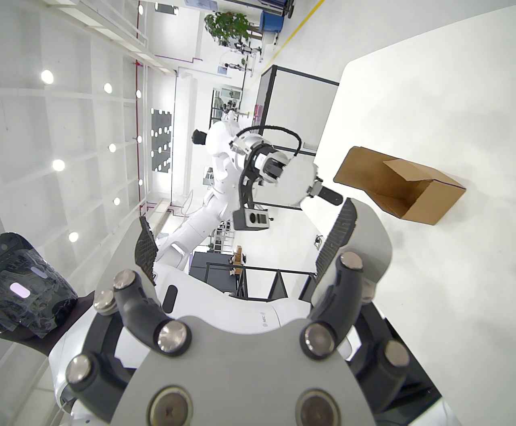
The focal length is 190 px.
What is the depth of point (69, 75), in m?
3.716
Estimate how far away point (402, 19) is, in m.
1.171
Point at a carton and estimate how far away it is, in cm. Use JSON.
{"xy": [403, 190], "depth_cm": 38.6}
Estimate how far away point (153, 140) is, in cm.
627.5
